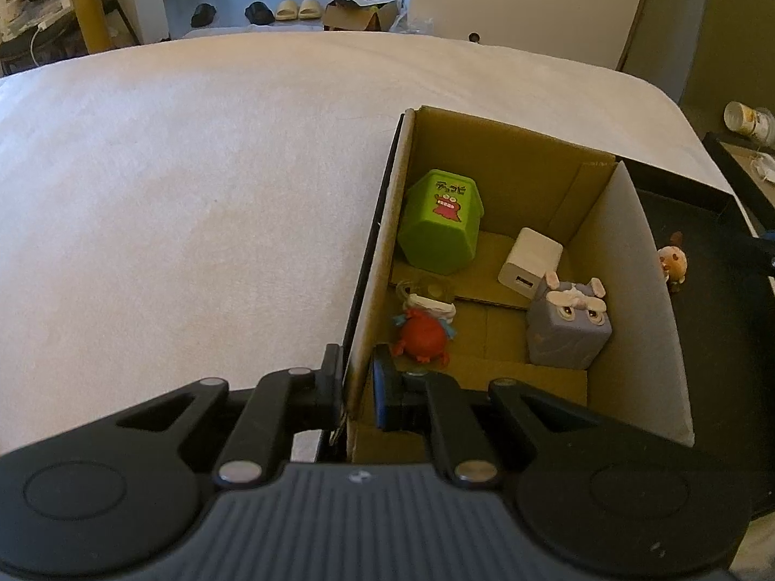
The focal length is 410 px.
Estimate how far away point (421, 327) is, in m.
0.219
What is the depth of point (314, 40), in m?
0.515
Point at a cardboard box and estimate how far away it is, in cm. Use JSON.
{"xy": [338, 17], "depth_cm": 128.3}
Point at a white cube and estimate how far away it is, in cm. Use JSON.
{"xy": [533, 255], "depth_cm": 25.5}
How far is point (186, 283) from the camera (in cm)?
27.2
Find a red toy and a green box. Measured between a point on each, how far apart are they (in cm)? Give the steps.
Red toy: pixel (422, 341), depth: about 21.5 cm
Green box: pixel (438, 236), depth: about 24.1 cm
Offset in the image plane: about 6.0 cm
Depth offset = 24.1 - 21.5 = 2.6 cm
Total distance = sqrt(offset in the image plane^2 + depth offset^2) = sqrt(6.0^2 + 2.6^2) = 6.5 cm
